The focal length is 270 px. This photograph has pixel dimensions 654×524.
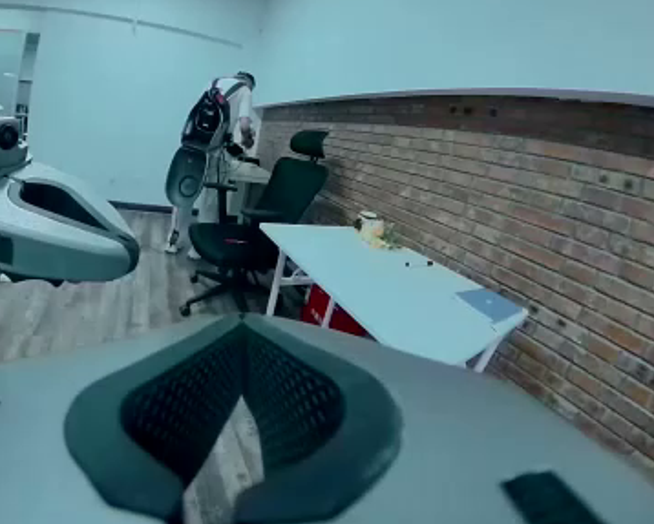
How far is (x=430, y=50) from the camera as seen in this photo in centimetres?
102.1

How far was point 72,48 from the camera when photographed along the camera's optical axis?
137.8 cm

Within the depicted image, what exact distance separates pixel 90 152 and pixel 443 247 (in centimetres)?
317.8

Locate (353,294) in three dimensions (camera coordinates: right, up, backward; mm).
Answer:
(68, -85, -748)

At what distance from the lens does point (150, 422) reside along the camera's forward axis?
6.3 centimetres

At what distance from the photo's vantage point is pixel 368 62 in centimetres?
131.5

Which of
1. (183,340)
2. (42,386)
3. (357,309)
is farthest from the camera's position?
(357,309)

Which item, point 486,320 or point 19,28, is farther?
point 19,28

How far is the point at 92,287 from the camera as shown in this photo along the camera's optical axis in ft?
4.435

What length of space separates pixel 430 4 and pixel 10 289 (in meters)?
2.715

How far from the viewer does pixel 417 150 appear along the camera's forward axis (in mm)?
1325

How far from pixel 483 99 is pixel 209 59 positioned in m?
2.727

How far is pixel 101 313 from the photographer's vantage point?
123.0 cm

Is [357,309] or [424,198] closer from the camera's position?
[357,309]

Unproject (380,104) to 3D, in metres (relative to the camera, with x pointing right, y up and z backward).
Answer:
(0.357, 0.884, -1.473)

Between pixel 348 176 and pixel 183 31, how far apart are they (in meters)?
2.399

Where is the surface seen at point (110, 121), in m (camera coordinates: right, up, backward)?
(-2.180, 1.357, -1.985)

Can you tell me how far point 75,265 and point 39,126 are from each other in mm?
3284

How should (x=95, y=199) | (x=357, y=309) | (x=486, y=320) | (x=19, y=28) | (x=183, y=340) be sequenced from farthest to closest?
(x=19, y=28) → (x=486, y=320) → (x=357, y=309) → (x=95, y=199) → (x=183, y=340)

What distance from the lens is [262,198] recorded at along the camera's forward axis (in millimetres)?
1865

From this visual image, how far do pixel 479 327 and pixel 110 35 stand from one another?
3486 mm

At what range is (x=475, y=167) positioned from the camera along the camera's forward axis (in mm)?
1103

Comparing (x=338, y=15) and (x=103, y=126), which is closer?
(x=338, y=15)
